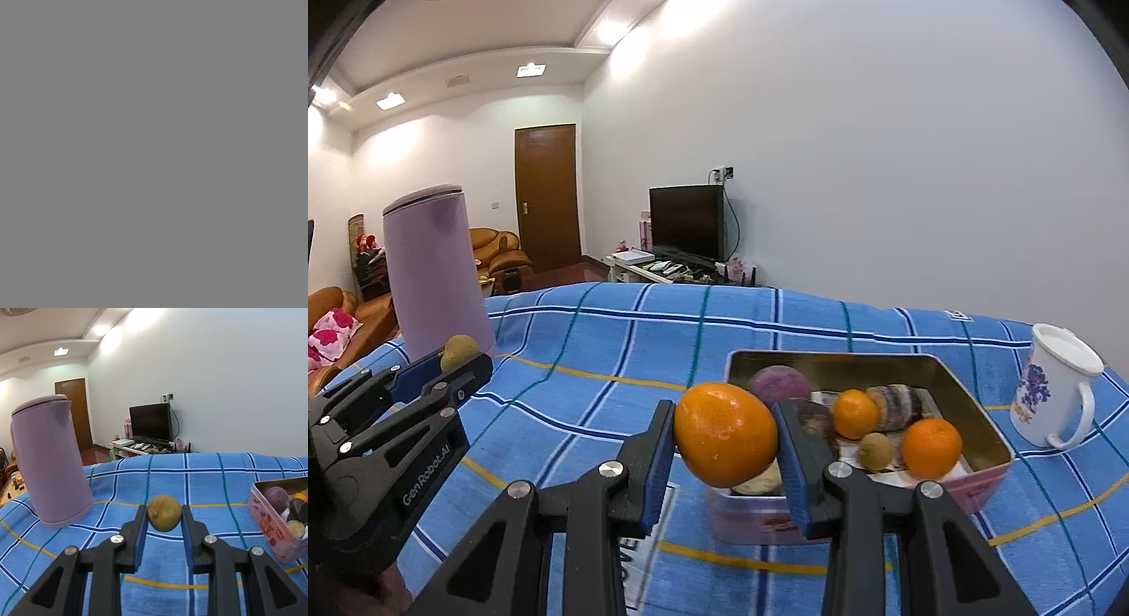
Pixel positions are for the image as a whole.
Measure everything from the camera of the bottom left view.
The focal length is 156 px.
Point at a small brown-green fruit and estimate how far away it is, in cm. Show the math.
Position in the image: (164, 513)
Edge pixels: (164, 494), (164, 532)
Size in pixels = 532 - 494 = 38 px
Physical size ~ 2.7 cm
Depth = focal length * physical size / size in pixels = 156 * 2.7 / 38 = 11.1 cm
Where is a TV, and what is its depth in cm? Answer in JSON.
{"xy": [151, 422], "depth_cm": 188.7}
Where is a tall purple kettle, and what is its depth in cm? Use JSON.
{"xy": [49, 464], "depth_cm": 20.4}
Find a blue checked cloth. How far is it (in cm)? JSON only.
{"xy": [194, 480], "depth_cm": 31.6}
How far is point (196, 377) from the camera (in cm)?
137.1
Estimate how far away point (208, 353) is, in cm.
116.5
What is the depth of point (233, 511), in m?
0.254
